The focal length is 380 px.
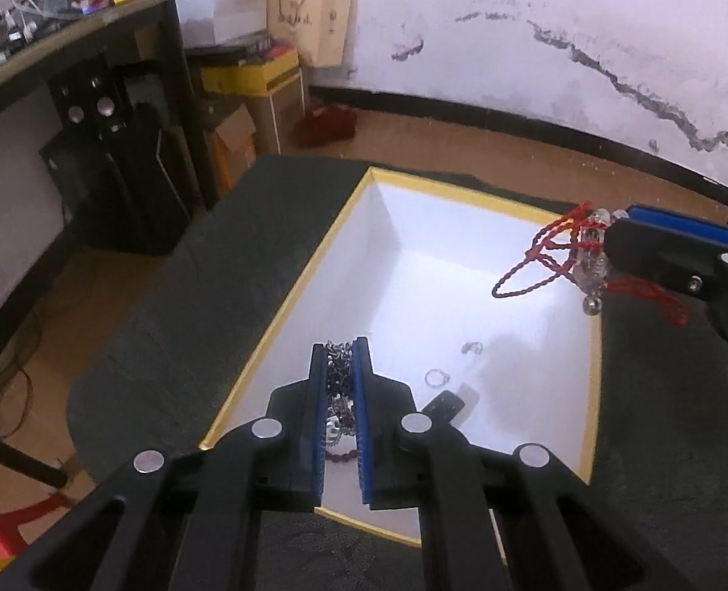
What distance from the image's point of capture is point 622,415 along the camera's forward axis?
32.1 cm

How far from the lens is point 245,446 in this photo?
74mm

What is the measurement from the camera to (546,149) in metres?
1.438

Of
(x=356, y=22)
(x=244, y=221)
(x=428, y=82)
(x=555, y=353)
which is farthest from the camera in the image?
(x=428, y=82)

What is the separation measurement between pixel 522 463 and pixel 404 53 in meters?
1.658

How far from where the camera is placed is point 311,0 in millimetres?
1094

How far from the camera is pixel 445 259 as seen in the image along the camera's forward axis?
0.434m

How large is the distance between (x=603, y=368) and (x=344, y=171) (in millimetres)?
459

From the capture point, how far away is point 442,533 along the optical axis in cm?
5.3

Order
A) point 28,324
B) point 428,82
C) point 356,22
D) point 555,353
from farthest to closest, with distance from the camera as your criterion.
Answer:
point 428,82, point 356,22, point 28,324, point 555,353

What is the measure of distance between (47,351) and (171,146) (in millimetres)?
727

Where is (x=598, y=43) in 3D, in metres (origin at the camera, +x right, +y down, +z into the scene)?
(0.988, -0.976, 1.043)

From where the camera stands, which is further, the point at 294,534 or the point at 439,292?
the point at 439,292

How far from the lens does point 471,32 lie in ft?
3.923

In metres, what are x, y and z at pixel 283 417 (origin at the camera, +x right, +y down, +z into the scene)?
(-0.019, 0.030, 0.088)

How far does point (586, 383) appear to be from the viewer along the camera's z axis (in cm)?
24.7

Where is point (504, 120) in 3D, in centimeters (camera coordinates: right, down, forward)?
(63.7, -75.7, 145.7)

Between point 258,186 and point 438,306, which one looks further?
point 258,186

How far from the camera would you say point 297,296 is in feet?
0.945

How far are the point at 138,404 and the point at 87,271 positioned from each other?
0.965 m

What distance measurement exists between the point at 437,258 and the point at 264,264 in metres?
0.206

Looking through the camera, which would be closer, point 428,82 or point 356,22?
point 356,22

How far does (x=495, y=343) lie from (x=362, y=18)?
148.7 centimetres
